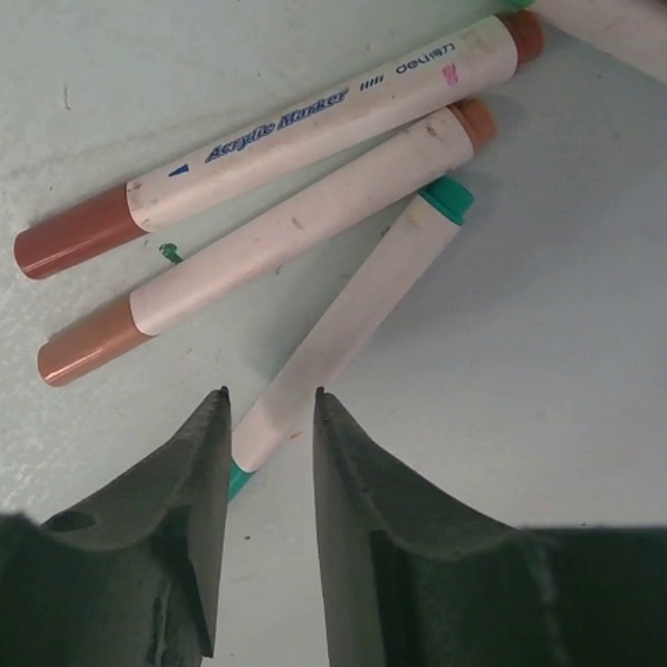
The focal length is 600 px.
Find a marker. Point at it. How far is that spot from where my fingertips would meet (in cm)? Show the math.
Where the fingertips would meet: at (270, 401), depth ≈ 14.9 cm
Marker: at (466, 61), depth ≈ 12.6 cm
Ahead = object depth - fingertip depth = 12.6 - 14.9 = -2.3 cm
Right of the fingertips ≈ 4.2 cm
Down from the fingertips ≈ -7.4 cm
Total distance = sqrt(ahead^2 + right^2 + down^2) = sqrt((-2.3)^2 + 4.2^2 + (-7.4)^2) = 8.8 cm
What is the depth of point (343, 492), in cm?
8.6
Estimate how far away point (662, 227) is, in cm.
14.7
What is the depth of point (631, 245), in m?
0.15
